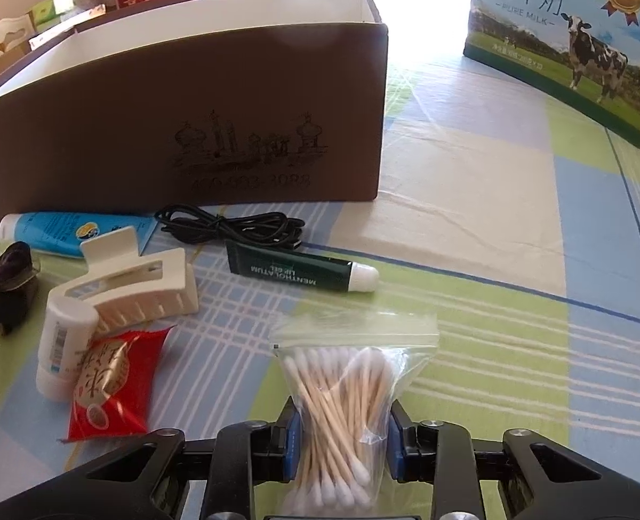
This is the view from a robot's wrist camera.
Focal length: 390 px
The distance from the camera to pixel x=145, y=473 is 0.065 metres.
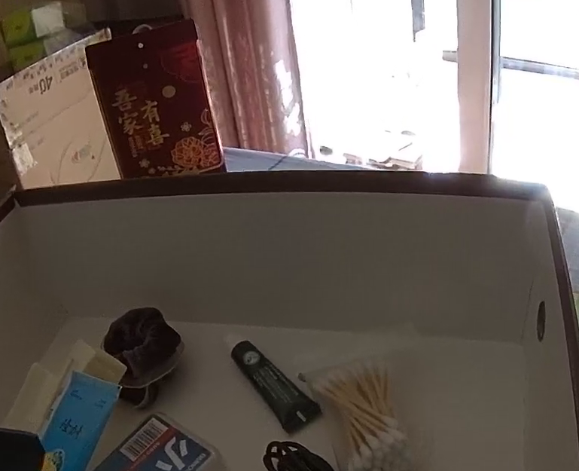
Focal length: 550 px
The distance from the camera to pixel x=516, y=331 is 0.321 metres.
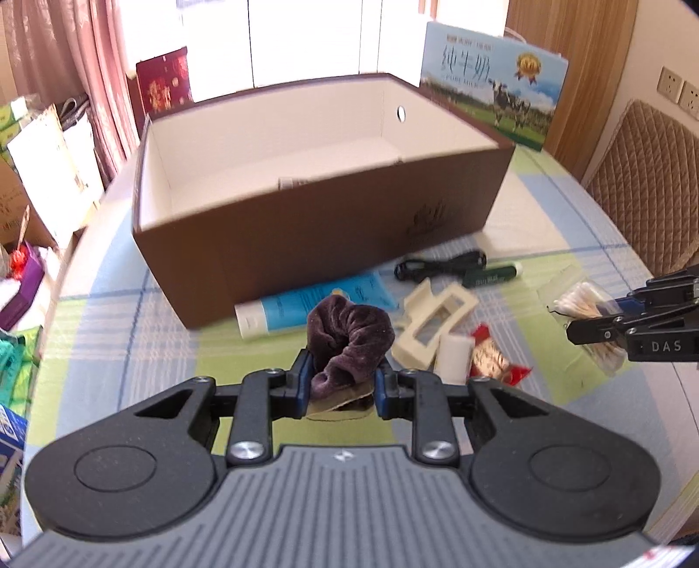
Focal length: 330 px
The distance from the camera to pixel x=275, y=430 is 0.217 metres.
